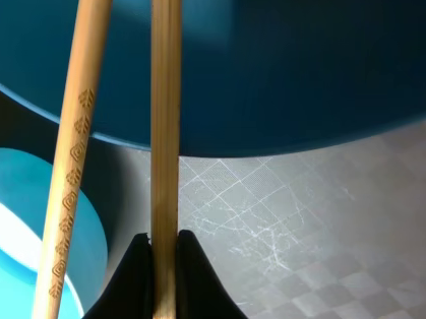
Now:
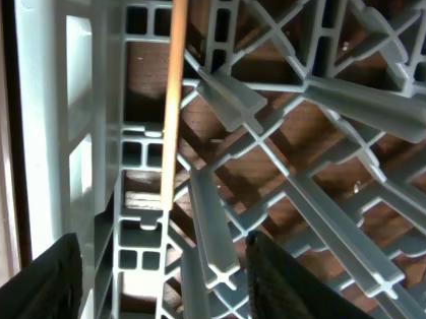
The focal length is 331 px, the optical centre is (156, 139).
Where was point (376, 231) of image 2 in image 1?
out of view
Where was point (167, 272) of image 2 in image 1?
out of view
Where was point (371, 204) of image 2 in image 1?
out of view
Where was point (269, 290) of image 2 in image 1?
on the gripper
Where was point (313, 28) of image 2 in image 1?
out of view
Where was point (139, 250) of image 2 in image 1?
out of view
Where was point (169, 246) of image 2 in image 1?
out of view
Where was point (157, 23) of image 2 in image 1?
out of view
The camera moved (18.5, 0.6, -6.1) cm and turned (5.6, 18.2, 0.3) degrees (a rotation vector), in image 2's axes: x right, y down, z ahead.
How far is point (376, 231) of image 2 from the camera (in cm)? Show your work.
Same point in image 1: out of view, so can't triangulate
Depth by eye ≈ 20.6 cm
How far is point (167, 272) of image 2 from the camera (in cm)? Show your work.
Same point in image 1: out of view, so can't triangulate
Depth by eye ≈ 19.9 cm
